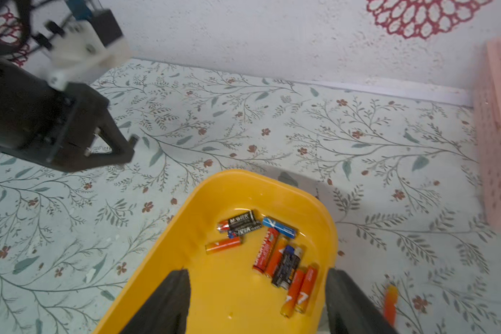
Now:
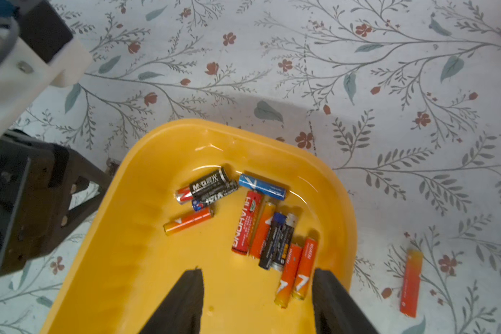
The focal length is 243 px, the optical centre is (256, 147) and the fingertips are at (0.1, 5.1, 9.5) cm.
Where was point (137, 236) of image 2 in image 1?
[186, 249]
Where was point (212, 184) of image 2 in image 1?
[244, 220]
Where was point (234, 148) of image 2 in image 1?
[262, 197]
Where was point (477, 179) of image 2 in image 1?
[441, 241]
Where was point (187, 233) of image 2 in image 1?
[221, 254]
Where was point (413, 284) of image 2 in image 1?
[392, 315]
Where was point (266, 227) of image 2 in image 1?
[279, 254]
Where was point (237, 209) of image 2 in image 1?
[259, 239]
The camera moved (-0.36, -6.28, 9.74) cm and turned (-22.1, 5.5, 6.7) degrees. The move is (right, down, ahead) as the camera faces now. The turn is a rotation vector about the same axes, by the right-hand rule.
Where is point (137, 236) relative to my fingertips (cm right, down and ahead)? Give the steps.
Same point in image 1: (186, 249)
Lens distortion: small
Corrected for the turn = (186, 249) rotated by (22.1, -5.5, -6.7) degrees = (174, 160)
Shift in y = 160 - 236 = -76 px
Pixels from centre = 160 - 147 = 13 px
Depth = (focal length * move down - pixels from centre * move ahead) / shift = (243 * (-6.28) - 13 * 9.74) / (-76) = (-1526.04 - 126.62) / (-76) = -1652.66 / (-76) = 21.7 cm
Right of the camera ~ -10.8 cm
Down from the camera ~ 7.5 cm
Offset = (right, down, depth) - fingertips = (-10.8, 7.5, 21.7) - (0.1, 5.1, 9.5) = (-10.9, 2.4, 12.2) cm
Would the fingertips close on that exact spot? no
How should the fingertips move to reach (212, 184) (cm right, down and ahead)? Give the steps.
Same point in image 1: (244, 220)
Lens distortion: small, but non-square pixels can throw off triangulation
Depth ~ 22.0 cm
Right of the camera ~ -4.0 cm
Down from the camera ~ 3.2 cm
Offset = (right, down, depth) - fingertips = (-4.0, 3.2, 22.0) - (0.1, 5.1, 9.5) = (-4.1, -1.9, 12.5) cm
Would the fingertips close on that exact spot? no
